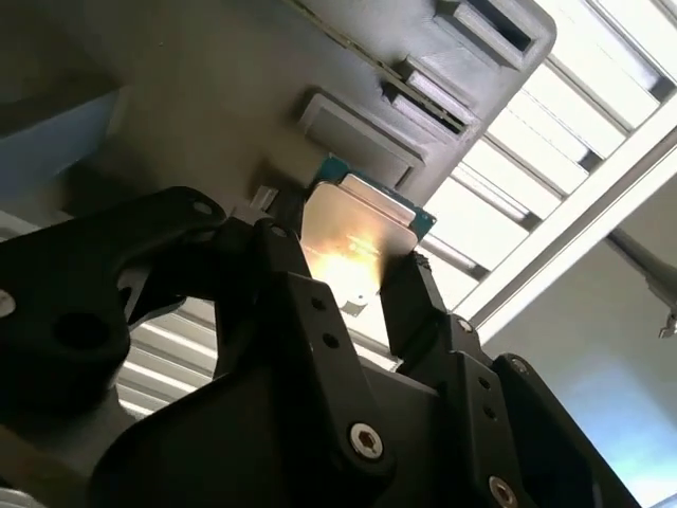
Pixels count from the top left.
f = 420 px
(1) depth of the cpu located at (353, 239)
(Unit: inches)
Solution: Around 5.7 in.
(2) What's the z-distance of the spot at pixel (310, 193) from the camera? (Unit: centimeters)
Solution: The depth is 13.6 cm.
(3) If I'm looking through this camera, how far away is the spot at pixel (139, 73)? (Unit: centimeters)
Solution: The camera is 17.4 cm from the spot at pixel (139, 73).
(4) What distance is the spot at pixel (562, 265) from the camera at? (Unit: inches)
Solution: 9.4 in or so.
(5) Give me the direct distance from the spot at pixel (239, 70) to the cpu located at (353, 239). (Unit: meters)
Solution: They're about 0.091 m apart.
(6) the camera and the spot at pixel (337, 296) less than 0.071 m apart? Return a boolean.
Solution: False
